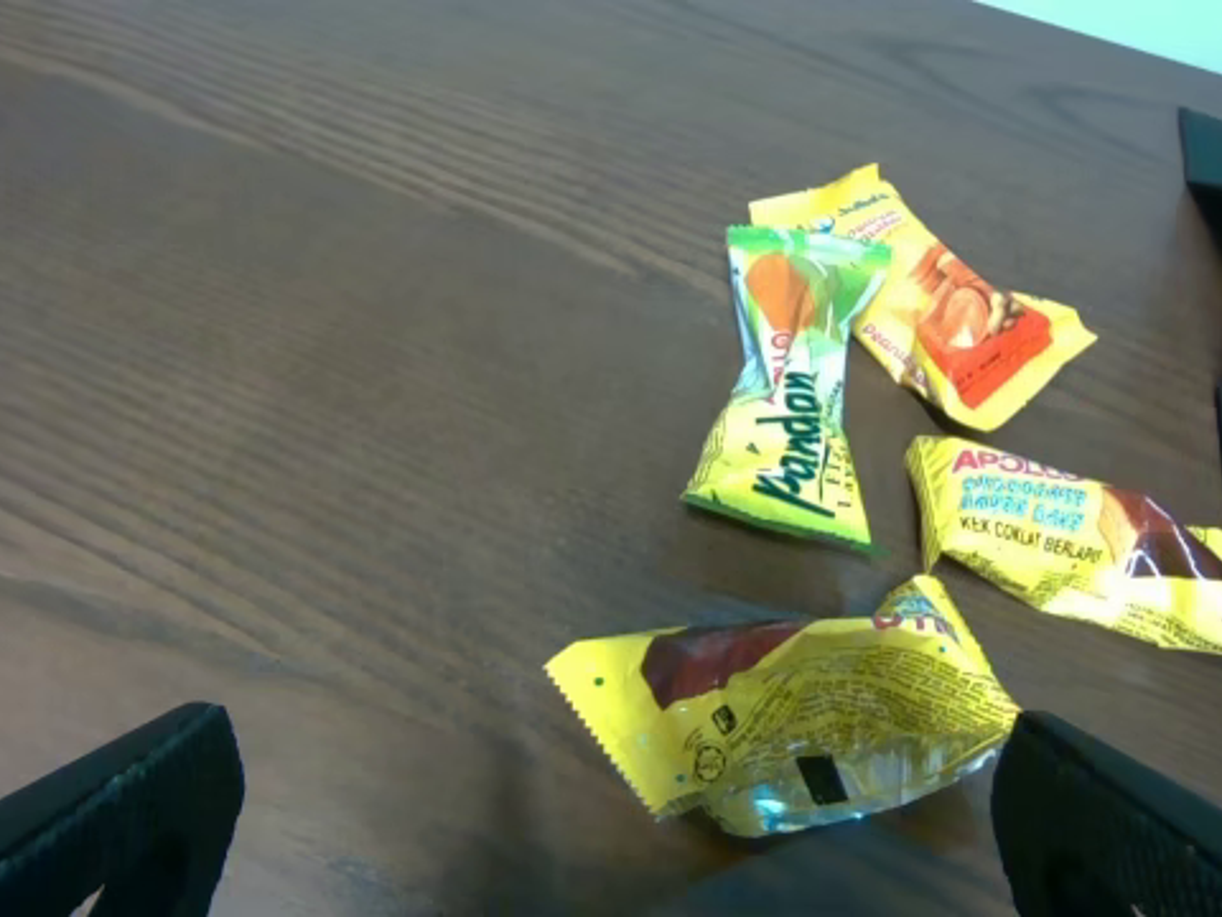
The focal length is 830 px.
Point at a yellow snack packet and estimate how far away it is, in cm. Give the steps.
Location: (790, 724)
Edge pixels: (605, 751), (993, 677)
Apparent size = √((993 - 605)² + (751 - 677)²) = 395 px
True size ≈ 9.1 cm
Depth = focal length · true size / apparent size = 830 · 9.1 / 395 = 19.1 cm
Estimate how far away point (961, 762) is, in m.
0.187
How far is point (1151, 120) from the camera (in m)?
0.445
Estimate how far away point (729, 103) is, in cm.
39.7
